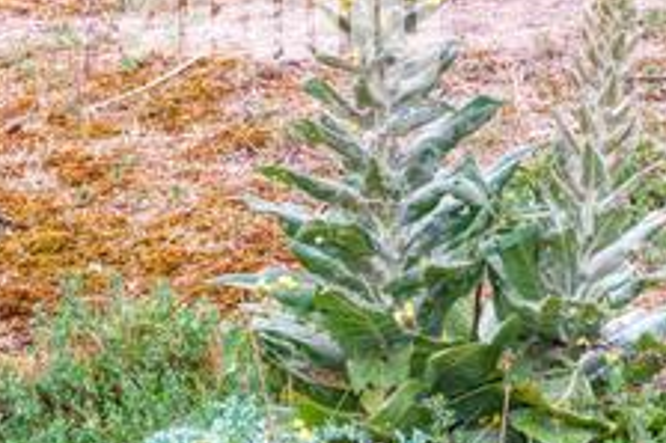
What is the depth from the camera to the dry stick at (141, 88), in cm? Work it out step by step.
Opposite edges: (87, 113), (208, 56)
Actual size across the line of sight ≈ 40.4 cm
Size in pixels = sqrt((208 - 87)^2 + (113 - 56)^2) = 134 px
Focal length ≈ 1660 px
Depth = focal length * actual size / size in pixels = 1660 * 40.4 / 134 = 500.5 cm
